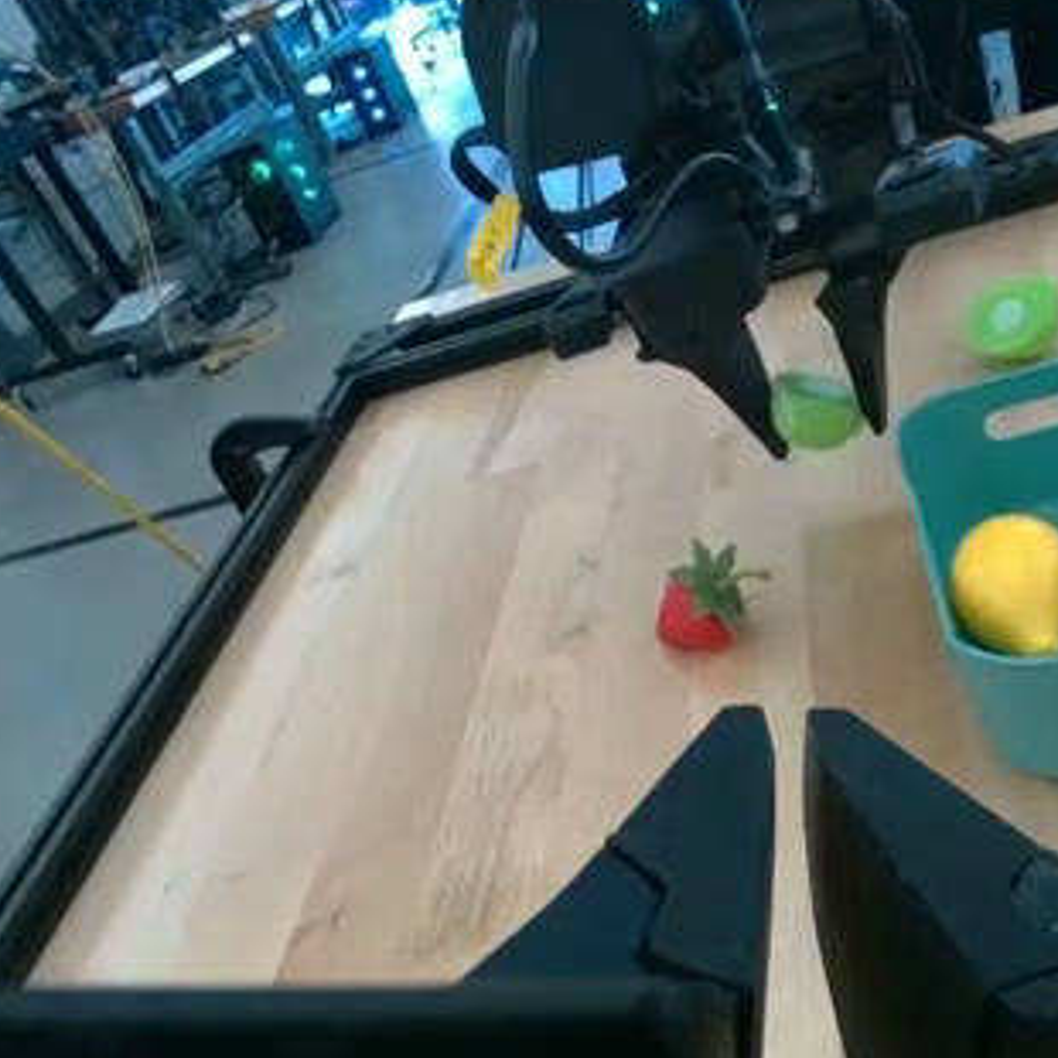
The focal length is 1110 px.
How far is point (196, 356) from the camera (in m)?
3.791
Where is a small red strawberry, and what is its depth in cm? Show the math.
Pixel: (701, 609)
Endpoints: (678, 647), (736, 546)
Size in pixels = √((736 - 678)² + (647 - 546)²) = 116 px
True size ≈ 4.4 cm
Depth = focal length · true size / size in pixels = 1110 · 4.4 / 116 = 42.1 cm
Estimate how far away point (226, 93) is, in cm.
450.2
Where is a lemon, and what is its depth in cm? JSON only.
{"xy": [1018, 568], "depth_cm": 34.8}
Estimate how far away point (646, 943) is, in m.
0.063
